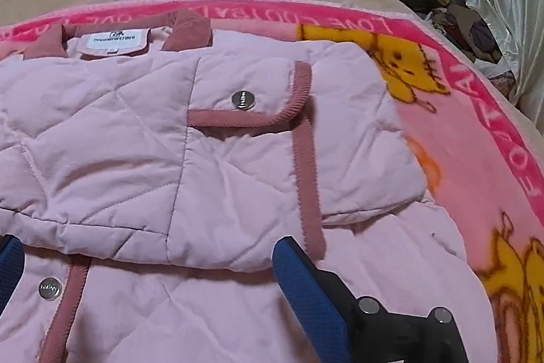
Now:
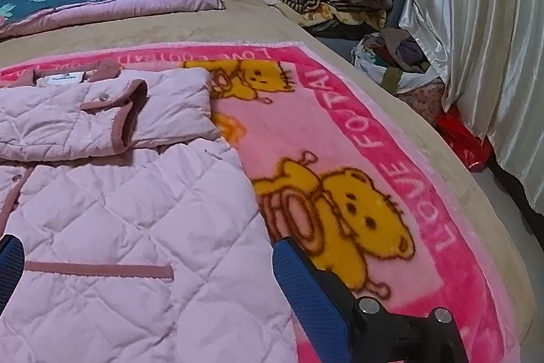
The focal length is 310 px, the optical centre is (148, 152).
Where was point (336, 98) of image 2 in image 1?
[492, 113]
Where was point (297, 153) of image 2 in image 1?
[498, 216]
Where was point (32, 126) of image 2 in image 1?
[76, 170]
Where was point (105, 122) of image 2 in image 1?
[268, 177]
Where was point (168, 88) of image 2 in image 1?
[340, 84]
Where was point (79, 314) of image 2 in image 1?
out of view
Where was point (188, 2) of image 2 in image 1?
out of view
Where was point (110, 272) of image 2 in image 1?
out of view
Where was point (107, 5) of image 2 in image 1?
out of view
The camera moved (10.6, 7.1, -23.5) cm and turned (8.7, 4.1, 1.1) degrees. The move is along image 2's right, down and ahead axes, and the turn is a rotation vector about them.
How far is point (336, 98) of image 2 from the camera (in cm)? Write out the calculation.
Match in image 1: (492, 113)
Lens distortion: too large to triangulate
Depth ≈ 48.4 cm
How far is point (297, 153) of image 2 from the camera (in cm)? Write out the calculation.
Match in image 1: (498, 216)
Lens distortion: too large to triangulate
Depth ≈ 37.7 cm
